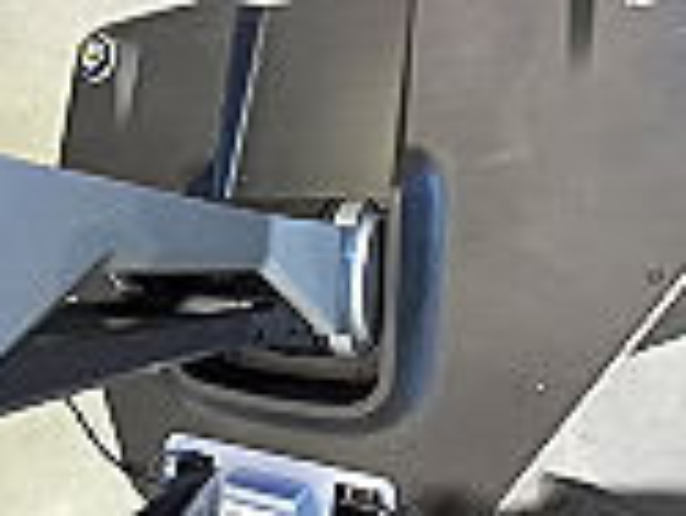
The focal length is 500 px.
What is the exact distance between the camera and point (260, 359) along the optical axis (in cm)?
47.9

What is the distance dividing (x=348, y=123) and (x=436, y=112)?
0.096 m

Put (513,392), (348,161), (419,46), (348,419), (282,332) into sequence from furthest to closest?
(348,161)
(419,46)
(348,419)
(513,392)
(282,332)

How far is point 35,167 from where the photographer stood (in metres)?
0.140

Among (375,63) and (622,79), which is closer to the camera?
(622,79)

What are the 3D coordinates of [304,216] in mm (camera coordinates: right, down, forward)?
(-29, -31, 370)

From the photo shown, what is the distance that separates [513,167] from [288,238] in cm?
20.3

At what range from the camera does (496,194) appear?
15.43 inches

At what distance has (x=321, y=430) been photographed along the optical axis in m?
0.407

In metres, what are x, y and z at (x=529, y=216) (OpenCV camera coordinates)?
(0.140, -0.031, 0.383)

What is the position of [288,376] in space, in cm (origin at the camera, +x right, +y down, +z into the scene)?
(-5.1, 11.0, 45.9)

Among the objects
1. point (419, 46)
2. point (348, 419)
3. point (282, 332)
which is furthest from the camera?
point (419, 46)

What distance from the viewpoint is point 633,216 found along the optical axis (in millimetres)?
365

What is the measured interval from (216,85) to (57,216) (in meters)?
0.399

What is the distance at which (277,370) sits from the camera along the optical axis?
0.471 meters

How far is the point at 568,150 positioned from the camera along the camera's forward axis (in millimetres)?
385

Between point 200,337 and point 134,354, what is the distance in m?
0.047

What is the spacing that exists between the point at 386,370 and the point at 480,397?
72mm

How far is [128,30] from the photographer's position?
0.559 m

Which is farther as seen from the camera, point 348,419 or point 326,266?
point 348,419

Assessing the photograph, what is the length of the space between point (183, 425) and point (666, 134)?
46.8 centimetres

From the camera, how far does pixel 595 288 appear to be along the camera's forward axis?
0.363 m

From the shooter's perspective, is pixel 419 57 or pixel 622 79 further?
pixel 419 57
